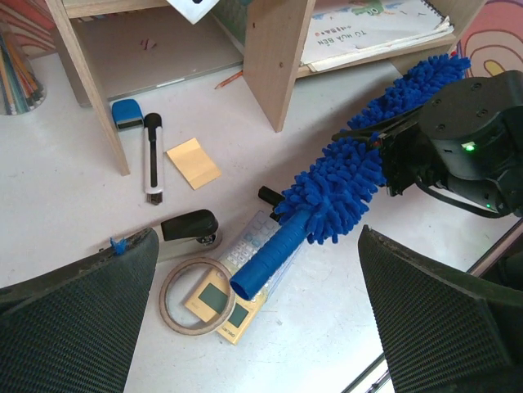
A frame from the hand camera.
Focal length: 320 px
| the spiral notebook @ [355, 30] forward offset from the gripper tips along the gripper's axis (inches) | 16.4 |
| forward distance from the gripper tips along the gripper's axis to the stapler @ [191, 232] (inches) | 5.2 |
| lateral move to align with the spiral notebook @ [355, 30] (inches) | 5.6 right |
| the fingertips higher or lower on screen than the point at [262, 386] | higher |
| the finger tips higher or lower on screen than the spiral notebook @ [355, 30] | lower |
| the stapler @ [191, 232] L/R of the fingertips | left |
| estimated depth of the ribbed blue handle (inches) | 10.1 |
